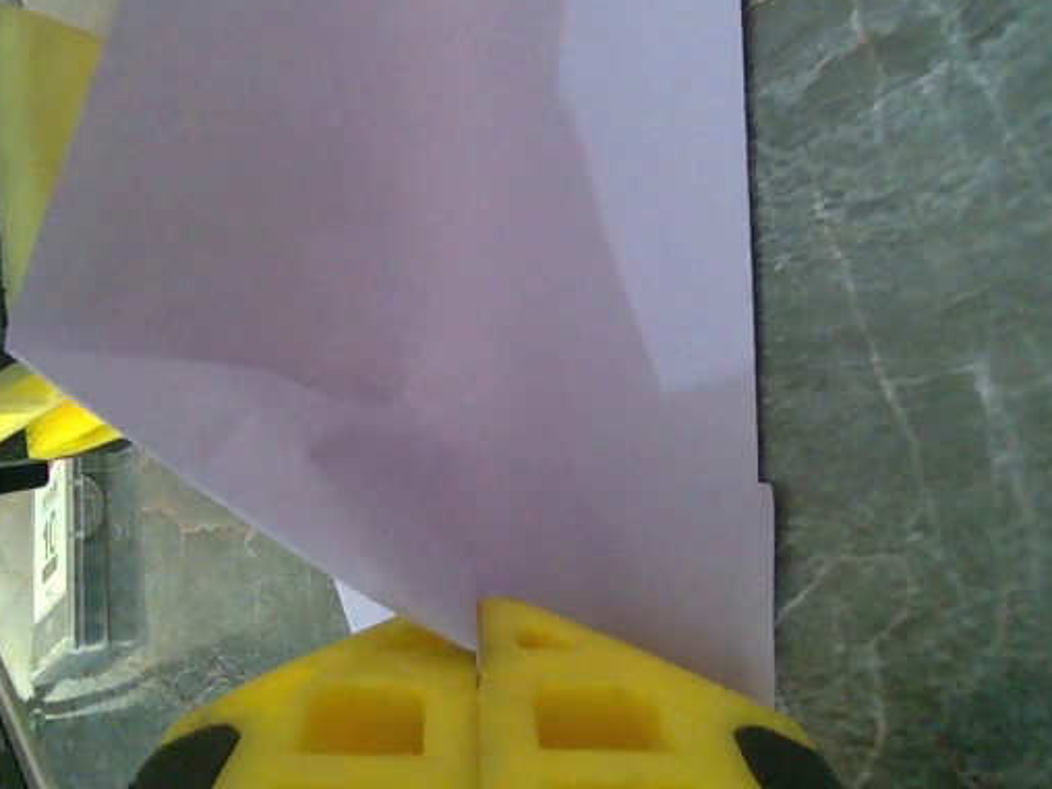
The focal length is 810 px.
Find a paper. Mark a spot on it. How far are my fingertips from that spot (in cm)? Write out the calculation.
Where the fingertips would meet: at (487, 639), depth ≈ 9.3 cm
Paper: at (427, 322), depth ≈ 10.6 cm
Ahead = object depth - fingertip depth = 10.6 - 9.3 = 1.3 cm
Right of the fingertips ≈ -0.8 cm
Down from the fingertips ≈ -3.7 cm
Total distance = √(ahead² + right² + down²) = √(1.3² + (-0.8)² + (-3.7)²) = 4.0 cm
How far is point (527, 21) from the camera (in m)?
0.110
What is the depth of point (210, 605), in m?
0.187
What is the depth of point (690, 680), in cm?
7.1
